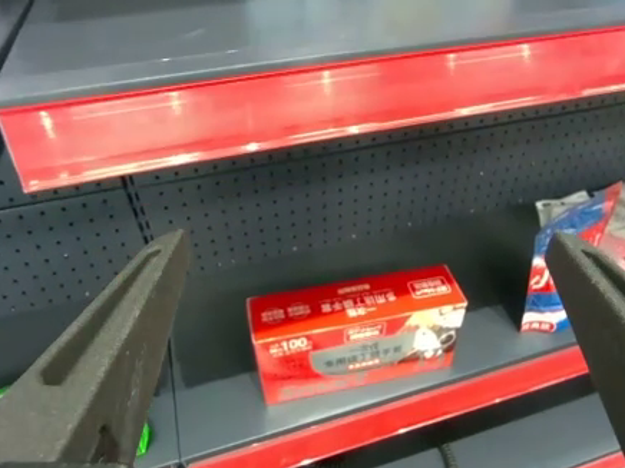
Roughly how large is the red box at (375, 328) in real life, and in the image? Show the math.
True span ≈ 23.8 cm
Endpoints: (256, 352), (465, 310)
Span in the image = √((465 − 256)² + (352 − 310)²) = 213 px
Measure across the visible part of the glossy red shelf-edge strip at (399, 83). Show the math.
True span ≈ 4.0 cm
Endpoints: (395, 55), (405, 126)
Span in the image = √((405 − 395)² + (126 − 55)²) = 72 px
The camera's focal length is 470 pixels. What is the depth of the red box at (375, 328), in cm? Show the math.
Depth = focal length × true span ÷ span in the image = 470 × 23.8 ÷ 213 = 52.5 cm
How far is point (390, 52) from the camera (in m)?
0.26
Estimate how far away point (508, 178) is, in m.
0.81
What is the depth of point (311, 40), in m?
0.27
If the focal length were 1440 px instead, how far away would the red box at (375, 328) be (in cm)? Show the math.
Depth = focal length × true span ÷ span in the image = 1440 × 23.8 ÷ 213 = 160.9 cm
